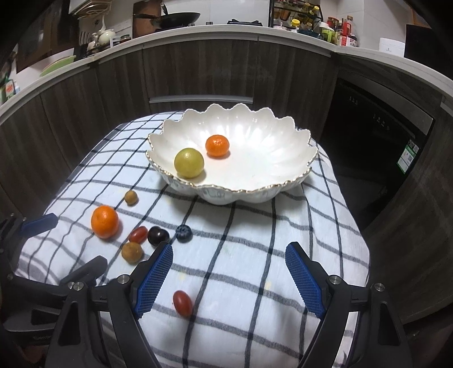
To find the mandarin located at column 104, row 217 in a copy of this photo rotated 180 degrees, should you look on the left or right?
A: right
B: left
A
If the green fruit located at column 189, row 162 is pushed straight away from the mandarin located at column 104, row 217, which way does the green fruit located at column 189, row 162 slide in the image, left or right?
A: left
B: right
B
